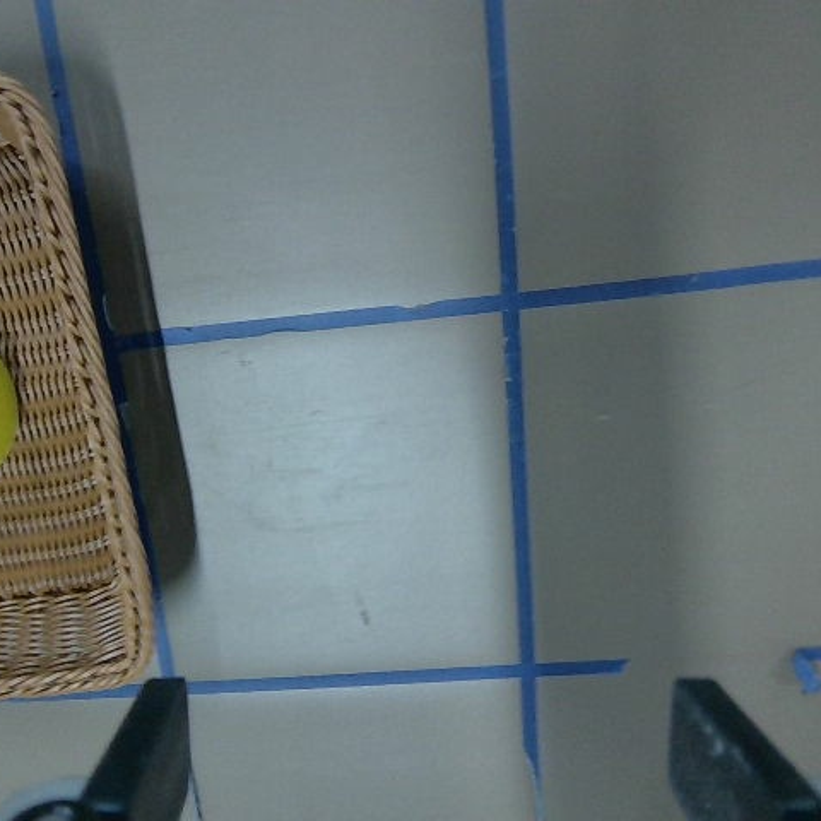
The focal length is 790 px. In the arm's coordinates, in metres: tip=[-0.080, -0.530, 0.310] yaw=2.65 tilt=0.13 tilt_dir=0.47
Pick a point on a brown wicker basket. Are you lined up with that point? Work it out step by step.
Brown wicker basket: at (5, 594)
Spot straight below the gripper: (426, 392)
Error right in the picture ~ -0.273 m
Error up in the picture ~ -0.130 m
Picture right, in the arm's axes = (cos(yaw), sin(yaw)) = (cos(2.65), sin(2.65)) = (-0.882, 0.472)
Picture up, in the arm's axes = (-sin(yaw), cos(yaw)) = (-0.472, -0.882)
Move = error right * picture right + error up * picture up = -0.273 * (-0.882, 0.472) + (-0.130) * (-0.472, -0.882) = (0.302, -0.014) m
New position = tip + move = (-0.080, -0.530) + (0.302, -0.014) = (0.222, -0.544) m
Distance to move = sqrt(0.302**2 + (-0.014)**2) = 0.302 m
Lined up (within 0.02 m)? 0.302 >= 0.02, so no
